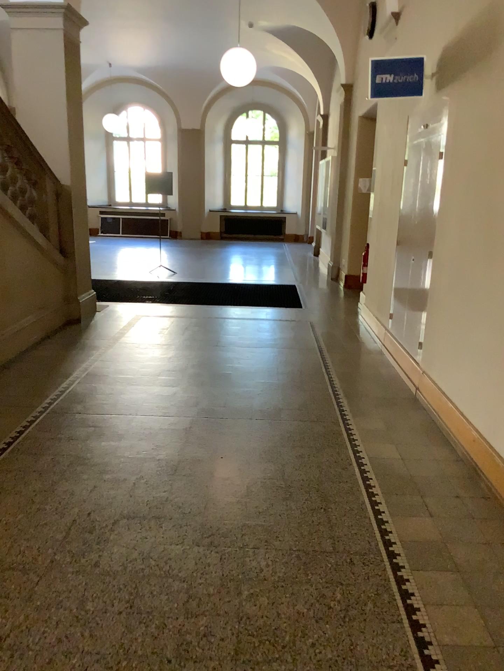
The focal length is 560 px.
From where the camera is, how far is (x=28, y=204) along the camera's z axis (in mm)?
4934

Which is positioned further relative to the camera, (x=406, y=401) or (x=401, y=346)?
(x=401, y=346)

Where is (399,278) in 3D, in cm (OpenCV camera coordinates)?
(127, -43, 478)

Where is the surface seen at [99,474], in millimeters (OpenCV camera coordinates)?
(-813, 788, 3000)

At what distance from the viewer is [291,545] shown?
2.46 m

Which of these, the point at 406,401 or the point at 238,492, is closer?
the point at 238,492

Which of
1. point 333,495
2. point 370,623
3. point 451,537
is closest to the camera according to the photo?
point 370,623

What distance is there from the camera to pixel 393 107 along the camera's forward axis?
4.51m

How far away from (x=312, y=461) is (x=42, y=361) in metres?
2.63

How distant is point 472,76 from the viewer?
3496 mm

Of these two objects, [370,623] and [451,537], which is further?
[451,537]

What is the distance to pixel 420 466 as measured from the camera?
126 inches

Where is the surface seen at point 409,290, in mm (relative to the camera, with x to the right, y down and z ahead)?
(1320, -310, 4645)

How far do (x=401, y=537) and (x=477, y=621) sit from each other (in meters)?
0.52

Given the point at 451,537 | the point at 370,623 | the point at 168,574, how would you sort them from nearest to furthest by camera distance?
the point at 370,623, the point at 168,574, the point at 451,537

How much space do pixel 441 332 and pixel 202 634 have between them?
7.97 feet

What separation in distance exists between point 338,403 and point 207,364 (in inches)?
49.5

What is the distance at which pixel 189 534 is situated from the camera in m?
2.52

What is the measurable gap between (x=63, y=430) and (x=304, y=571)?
1903mm

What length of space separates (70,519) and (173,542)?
0.51 meters

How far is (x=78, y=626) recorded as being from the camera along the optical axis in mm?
1977

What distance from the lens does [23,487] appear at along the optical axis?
9.31 feet

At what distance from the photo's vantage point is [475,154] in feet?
11.5
